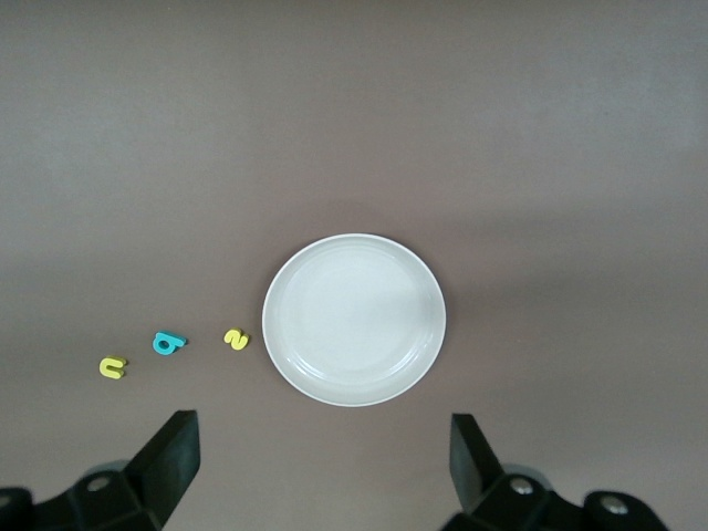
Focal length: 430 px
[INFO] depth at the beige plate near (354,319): 48 cm
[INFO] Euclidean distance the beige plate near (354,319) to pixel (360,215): 12 cm
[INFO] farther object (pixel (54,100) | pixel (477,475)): pixel (54,100)
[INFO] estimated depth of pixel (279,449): 52 cm
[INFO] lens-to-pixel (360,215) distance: 46 cm
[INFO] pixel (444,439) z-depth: 52 cm
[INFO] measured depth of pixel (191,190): 45 cm
